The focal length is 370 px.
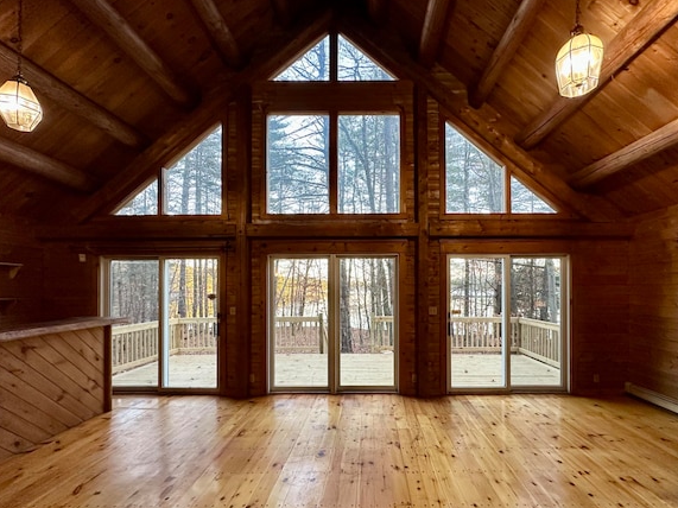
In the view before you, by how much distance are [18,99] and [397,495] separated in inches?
160

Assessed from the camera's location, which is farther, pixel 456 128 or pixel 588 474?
pixel 456 128

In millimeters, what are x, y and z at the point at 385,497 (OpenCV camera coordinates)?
(337, 1765, 2596)

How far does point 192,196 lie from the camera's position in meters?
5.42

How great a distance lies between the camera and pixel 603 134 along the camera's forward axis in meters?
4.24

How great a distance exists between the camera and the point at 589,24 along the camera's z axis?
340 cm

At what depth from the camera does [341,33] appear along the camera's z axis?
5486 mm

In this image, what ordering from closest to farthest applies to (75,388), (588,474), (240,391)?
(588,474) < (75,388) < (240,391)

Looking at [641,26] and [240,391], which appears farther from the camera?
[240,391]

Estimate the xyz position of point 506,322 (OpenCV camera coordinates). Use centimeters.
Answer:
(237, 97, 513)

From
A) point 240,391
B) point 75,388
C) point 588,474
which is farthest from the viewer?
point 240,391

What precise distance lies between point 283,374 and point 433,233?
2965 mm

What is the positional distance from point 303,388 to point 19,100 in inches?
170

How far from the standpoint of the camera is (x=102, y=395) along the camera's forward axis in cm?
449

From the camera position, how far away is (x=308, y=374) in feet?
17.4

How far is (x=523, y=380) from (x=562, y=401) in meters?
0.61

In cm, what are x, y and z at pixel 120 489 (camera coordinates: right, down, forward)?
(-165, 179, 275)

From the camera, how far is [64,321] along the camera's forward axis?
13.9ft

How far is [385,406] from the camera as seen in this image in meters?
4.60

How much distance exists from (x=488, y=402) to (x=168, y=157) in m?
5.55

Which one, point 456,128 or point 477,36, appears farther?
point 456,128

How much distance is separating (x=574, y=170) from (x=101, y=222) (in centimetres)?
664

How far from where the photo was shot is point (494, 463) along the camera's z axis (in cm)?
308
